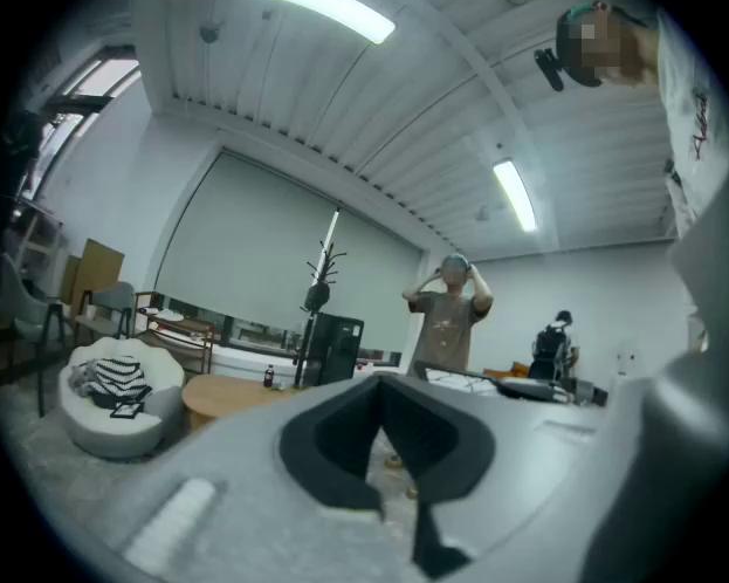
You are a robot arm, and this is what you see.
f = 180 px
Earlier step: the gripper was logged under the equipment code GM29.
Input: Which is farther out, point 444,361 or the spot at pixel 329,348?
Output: the spot at pixel 329,348
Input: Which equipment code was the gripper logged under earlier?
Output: The gripper was logged under the code GM29.
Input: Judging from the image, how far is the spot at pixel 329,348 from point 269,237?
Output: 1.40 m
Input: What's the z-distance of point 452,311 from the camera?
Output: 1.07 m
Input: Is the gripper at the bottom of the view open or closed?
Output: The black jaws have a gap between them but come close together at the far end, so it isn't clear whether the gripper counts as open or closed.
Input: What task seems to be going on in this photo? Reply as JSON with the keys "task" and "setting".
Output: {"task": "unclear; people seem to be adjusting or wearing head-mounted gear", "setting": "indoor room"}
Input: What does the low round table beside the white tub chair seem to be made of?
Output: Light-coloured wood
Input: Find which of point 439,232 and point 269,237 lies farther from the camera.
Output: point 439,232
